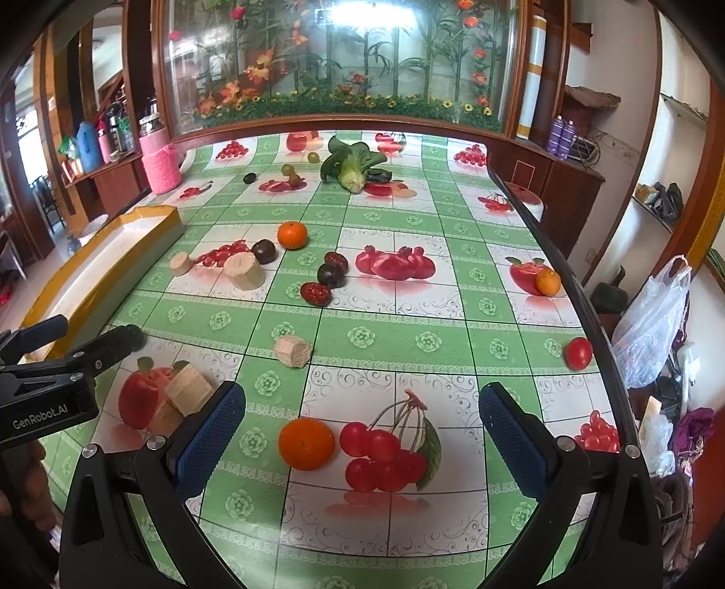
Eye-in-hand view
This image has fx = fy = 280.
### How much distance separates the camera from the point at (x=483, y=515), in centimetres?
The estimated depth of the point at (x=483, y=515) from the camera is 13.2 centimetres.

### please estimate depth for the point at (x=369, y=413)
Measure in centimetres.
The camera's distance to the point at (x=369, y=413) comes out to 18.7 centimetres.

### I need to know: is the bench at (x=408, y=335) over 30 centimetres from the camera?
Nope

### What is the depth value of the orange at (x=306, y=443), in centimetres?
The range from the camera to the orange at (x=306, y=443) is 14.5 centimetres.

